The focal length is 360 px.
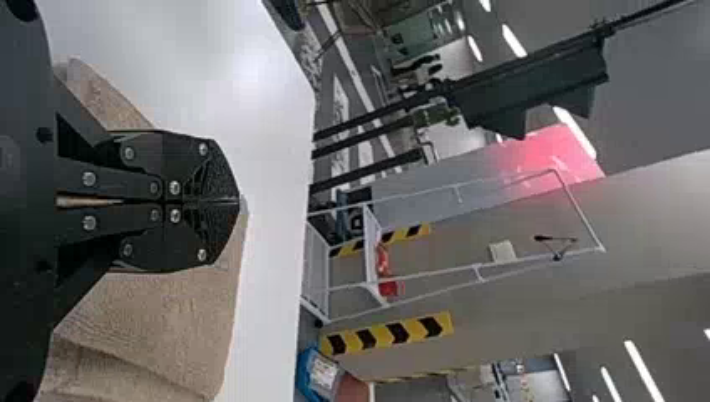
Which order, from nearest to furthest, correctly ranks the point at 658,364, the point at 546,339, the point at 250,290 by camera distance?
the point at 250,290, the point at 546,339, the point at 658,364

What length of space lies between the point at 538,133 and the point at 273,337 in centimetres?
259.9

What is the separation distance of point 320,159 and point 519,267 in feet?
5.843

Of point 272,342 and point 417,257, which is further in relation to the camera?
point 417,257

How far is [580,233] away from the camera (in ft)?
6.340

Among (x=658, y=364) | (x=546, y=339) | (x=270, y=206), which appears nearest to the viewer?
(x=270, y=206)

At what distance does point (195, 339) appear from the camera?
27.4cm

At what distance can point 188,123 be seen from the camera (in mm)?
368

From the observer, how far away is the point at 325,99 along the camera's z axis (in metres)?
3.774

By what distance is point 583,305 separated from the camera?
5.915 feet

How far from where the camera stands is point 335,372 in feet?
6.318

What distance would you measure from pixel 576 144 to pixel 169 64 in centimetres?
257.1

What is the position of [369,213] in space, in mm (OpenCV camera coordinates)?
(53, 85, 2216)

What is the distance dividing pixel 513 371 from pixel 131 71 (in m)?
13.020

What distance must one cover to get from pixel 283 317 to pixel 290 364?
51 millimetres

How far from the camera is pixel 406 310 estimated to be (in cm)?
204.9

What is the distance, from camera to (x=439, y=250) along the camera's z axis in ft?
7.263

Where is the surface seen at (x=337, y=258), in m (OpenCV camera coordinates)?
(-0.156, 0.402, 2.469)

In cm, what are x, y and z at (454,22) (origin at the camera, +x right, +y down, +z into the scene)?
(249.8, -469.5, 959.4)

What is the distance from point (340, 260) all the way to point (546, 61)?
5.449 ft

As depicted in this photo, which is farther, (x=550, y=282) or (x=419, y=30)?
(x=419, y=30)

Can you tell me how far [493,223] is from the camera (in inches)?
86.10
